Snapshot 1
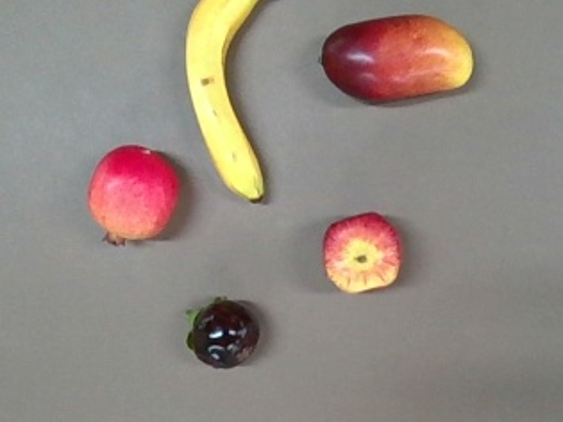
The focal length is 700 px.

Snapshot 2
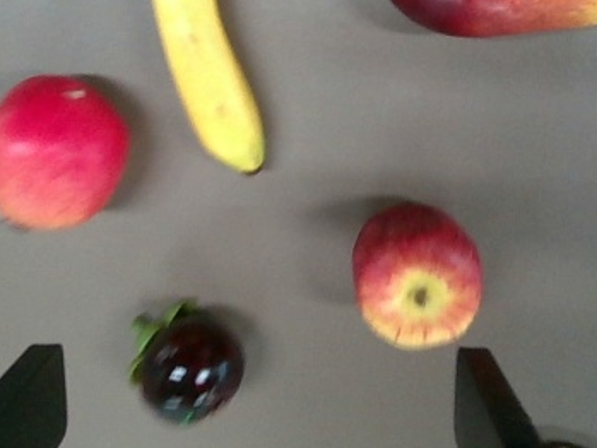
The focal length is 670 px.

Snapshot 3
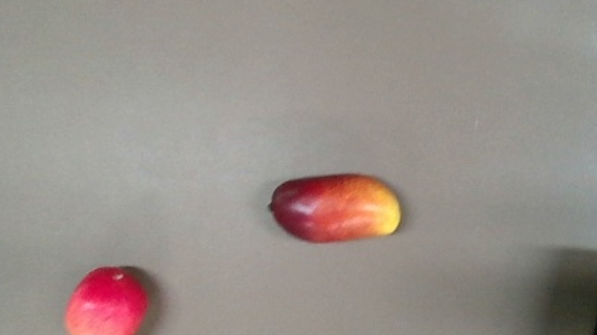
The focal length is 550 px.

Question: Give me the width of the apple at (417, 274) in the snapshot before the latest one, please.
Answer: 6.4 cm

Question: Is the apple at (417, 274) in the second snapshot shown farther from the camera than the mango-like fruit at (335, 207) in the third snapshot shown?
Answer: no

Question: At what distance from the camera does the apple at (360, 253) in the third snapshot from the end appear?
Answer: 56.4 cm

